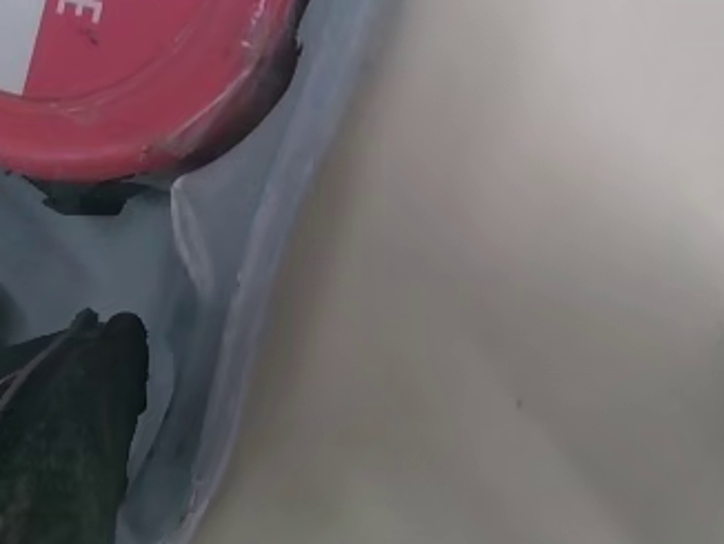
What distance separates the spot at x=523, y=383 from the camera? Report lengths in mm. 106 millimeters
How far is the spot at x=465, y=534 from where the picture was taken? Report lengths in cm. 10.7 centimeters
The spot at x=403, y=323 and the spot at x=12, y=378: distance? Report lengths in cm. 4.9 centimeters
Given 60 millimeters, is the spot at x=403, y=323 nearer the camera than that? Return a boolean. False
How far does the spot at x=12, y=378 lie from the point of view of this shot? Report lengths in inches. 2.8 inches
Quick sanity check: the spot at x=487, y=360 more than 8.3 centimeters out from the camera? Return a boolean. True
